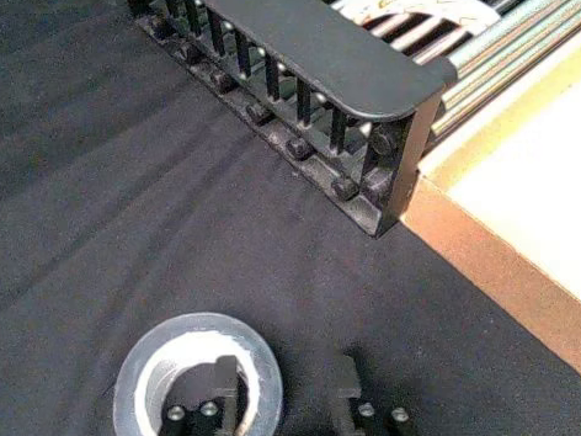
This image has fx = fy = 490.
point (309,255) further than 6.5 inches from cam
yes
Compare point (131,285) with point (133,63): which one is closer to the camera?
point (131,285)
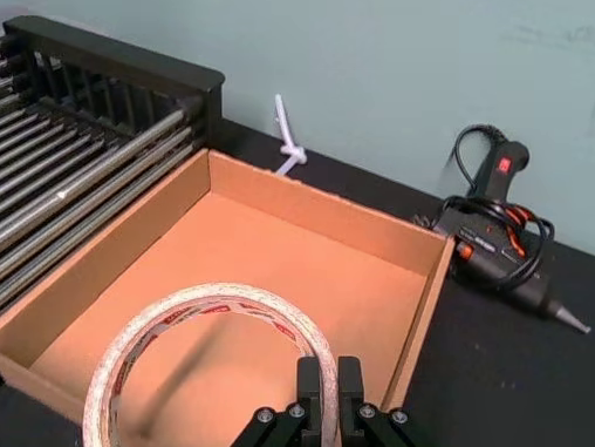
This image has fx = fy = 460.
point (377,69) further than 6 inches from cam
yes
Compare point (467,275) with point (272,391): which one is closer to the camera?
point (272,391)
